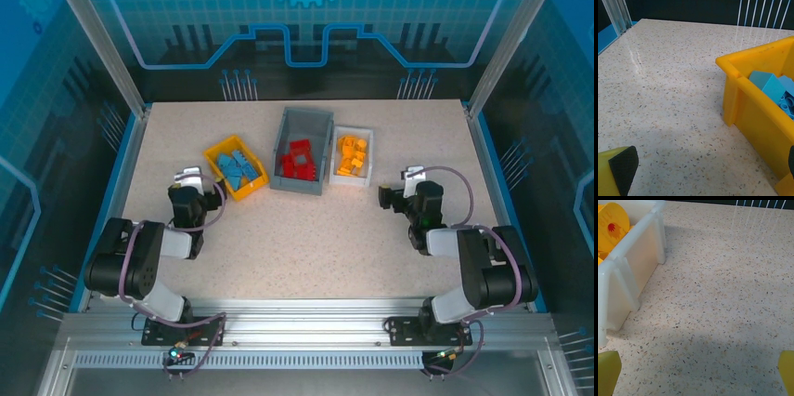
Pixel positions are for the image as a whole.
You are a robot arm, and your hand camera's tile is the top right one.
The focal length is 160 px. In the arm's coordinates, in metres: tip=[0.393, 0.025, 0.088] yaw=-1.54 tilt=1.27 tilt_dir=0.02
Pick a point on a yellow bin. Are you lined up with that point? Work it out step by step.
Yellow bin: pixel (756, 118)
Where the gripper would land if it went straight down: (709, 193)
Gap right in the picture ≈ 0.042 m
Gap up in the picture ≈ 0.052 m
Picture right, in the arm's axes = (cos(yaw), sin(yaw)) = (cos(-1.54), sin(-1.54)) = (0.031, -1.000)
Picture up, in the arm's axes = (-sin(yaw), cos(yaw)) = (1.000, 0.031)
Move = gap right · picture right + gap up · picture up = 0.042 · (0.031, -1.000) + 0.052 · (1.000, 0.031) = (0.053, -0.040) m
New position = tip + move = (0.393, 0.025) + (0.053, -0.040) = (0.446, -0.015) m
Length of the move = √(0.053² + (-0.040)²) = 0.066 m
Lined up (within 0.02 m)? 0.066 ≥ 0.02, so no
